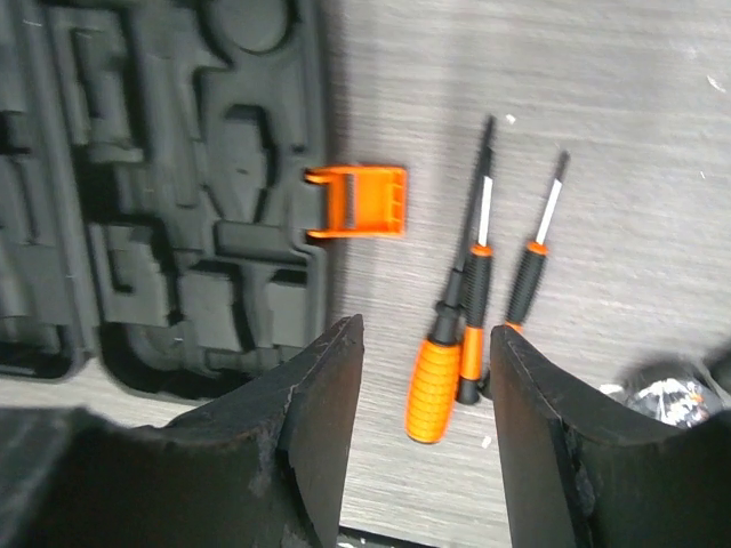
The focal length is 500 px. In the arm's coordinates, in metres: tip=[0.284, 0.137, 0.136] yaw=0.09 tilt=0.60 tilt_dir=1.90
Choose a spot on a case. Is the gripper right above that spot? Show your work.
Case: at (144, 216)
Spot straight below the gripper: (465, 240)
Offset right in the image ≈ -0.187 m
Offset up in the image ≈ 0.009 m
Image right, in the arm's axes = (cos(yaw), sin(yaw)) = (cos(0.09), sin(0.09)) = (0.996, 0.090)
Image up, in the arm's axes = (-sin(yaw), cos(yaw)) = (-0.090, 0.996)
Move = offset right × image right + offset up × image up = -0.187 × (0.996, 0.090) + 0.009 × (-0.090, 0.996) = (-0.187, -0.008) m
New position = tip + move = (0.284, 0.137) + (-0.187, -0.008) = (0.097, 0.129) m
Distance to move = √((-0.187)² + (-0.008)²) = 0.187 m
Lined up (within 0.02 m)? 0.187 ≥ 0.02, so no
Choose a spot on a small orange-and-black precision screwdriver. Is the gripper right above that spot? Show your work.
Small orange-and-black precision screwdriver: at (533, 254)
Spot straight below the gripper: (465, 240)
Offset right in the image ≈ 0.037 m
Offset up in the image ≈ -0.005 m
Image right, in the arm's axes = (cos(yaw), sin(yaw)) = (cos(0.09), sin(0.09)) = (0.996, 0.090)
Image up, in the arm's axes = (-sin(yaw), cos(yaw)) = (-0.090, 0.996)
Move = offset right × image right + offset up × image up = 0.037 × (0.996, 0.090) + (-0.005) × (-0.090, 0.996) = (0.037, -0.002) m
New position = tip + move = (0.284, 0.137) + (0.037, -0.002) = (0.321, 0.135) m
Distance to move = √(0.037² + (-0.002)²) = 0.037 m
Lined up (within 0.02 m)? 0.037 ≥ 0.02, so no
